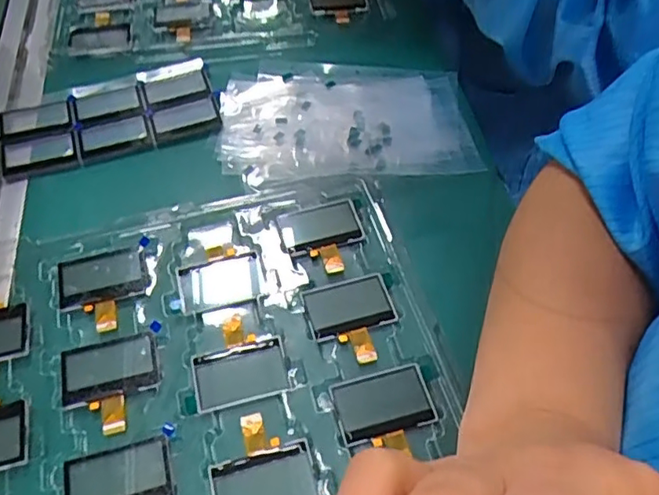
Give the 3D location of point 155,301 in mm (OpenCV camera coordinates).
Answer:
(-93, 29, 317)

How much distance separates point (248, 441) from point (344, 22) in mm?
331

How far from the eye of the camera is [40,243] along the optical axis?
33.7 centimetres

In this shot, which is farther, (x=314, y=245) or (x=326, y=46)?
(x=326, y=46)

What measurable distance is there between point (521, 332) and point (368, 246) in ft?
0.391

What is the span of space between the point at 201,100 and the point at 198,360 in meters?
0.198

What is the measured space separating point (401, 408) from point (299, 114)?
0.215 meters

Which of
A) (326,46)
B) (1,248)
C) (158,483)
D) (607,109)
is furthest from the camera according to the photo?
(326,46)

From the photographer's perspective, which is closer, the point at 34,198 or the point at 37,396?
the point at 37,396

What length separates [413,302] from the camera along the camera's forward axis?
12.39 inches

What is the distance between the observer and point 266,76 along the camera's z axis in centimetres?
42.1

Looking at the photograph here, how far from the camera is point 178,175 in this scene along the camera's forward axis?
375 mm

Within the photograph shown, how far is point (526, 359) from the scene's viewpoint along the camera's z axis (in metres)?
0.222

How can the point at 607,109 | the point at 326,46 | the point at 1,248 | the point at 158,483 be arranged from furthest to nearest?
the point at 326,46
the point at 1,248
the point at 607,109
the point at 158,483

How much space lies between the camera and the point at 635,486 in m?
0.130

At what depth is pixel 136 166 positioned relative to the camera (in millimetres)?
384

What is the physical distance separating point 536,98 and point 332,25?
0.173 meters

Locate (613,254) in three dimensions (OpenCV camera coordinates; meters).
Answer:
(0.126, 0.003, 0.259)

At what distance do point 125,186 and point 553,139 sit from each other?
0.257 meters

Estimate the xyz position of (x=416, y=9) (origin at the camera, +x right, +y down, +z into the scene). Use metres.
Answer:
(0.066, -0.181, 0.447)

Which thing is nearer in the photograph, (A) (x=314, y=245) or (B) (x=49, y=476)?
(B) (x=49, y=476)

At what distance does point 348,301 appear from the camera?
0.318 metres

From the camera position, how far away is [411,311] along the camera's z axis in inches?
12.22
